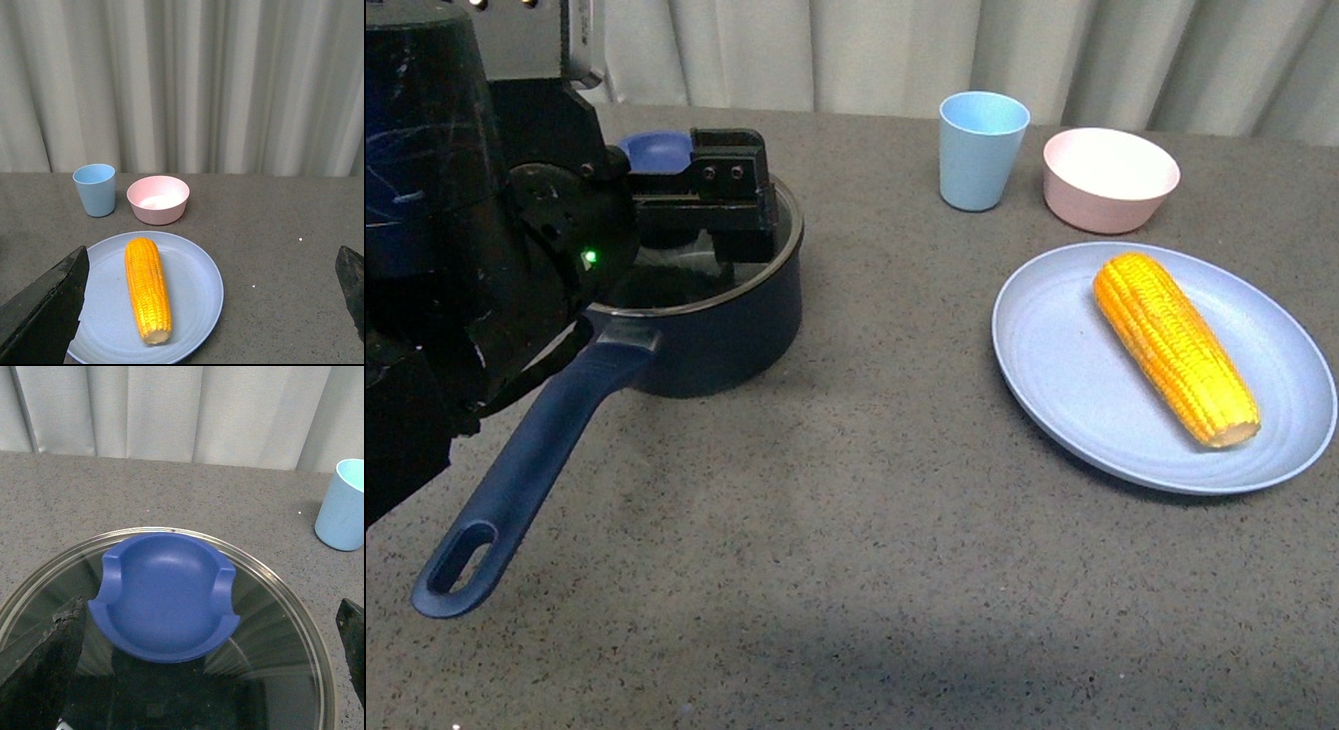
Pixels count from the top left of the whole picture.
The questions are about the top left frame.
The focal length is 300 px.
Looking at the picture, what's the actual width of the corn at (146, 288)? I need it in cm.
Probably around 4.8 centimetres.

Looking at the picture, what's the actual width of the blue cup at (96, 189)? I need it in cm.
Probably around 6.7 centimetres.

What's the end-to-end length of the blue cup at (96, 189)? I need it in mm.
Roughly 105 millimetres at its longest.

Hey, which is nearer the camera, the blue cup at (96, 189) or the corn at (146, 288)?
Looks like the corn.

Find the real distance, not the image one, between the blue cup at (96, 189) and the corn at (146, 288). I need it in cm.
Roughly 23.1 centimetres.

